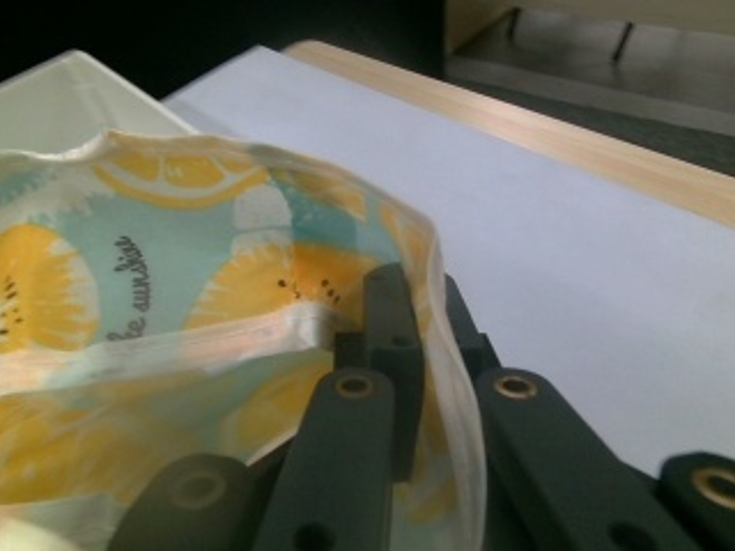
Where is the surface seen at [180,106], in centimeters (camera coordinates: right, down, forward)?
(-19.0, -17.1, 50.1)

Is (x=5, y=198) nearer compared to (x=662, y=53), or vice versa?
(x=5, y=198)

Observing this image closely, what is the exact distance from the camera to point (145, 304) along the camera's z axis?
152 millimetres

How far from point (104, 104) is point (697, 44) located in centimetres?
163.1

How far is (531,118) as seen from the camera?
0.397 metres

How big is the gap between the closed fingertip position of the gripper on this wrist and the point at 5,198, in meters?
0.127

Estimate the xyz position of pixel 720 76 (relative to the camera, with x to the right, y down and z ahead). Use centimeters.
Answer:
(93.8, -52.9, 133.4)

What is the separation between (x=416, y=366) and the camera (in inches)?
3.10

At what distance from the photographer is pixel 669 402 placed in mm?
219

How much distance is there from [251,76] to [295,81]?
0.192 feet

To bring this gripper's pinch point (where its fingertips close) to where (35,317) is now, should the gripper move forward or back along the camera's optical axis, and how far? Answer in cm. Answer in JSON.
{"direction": "forward", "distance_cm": 3.6}

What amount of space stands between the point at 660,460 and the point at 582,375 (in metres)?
0.046

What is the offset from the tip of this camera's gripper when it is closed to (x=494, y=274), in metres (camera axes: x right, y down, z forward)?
(0.065, -0.009, 0.171)

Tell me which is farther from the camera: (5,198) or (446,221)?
(446,221)

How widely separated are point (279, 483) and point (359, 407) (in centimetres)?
1.5

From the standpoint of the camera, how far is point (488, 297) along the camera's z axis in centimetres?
27.5

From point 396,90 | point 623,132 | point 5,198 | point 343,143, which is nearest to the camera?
point 5,198

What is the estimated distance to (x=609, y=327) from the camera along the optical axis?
24.8 centimetres

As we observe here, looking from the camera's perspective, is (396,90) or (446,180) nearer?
(446,180)

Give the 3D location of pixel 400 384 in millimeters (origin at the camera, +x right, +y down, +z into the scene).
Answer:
(5, 17, 79)

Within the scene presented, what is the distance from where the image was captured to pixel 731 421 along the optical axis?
0.684 ft

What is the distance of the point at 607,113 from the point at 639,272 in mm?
1284

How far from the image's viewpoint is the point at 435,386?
0.257 ft

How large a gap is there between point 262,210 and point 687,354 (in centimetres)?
20.5

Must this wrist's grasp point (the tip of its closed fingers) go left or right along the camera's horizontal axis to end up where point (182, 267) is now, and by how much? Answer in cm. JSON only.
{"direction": "left", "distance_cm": 6.4}

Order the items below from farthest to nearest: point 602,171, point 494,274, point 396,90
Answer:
point 396,90 → point 602,171 → point 494,274

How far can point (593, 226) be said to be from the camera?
0.291m
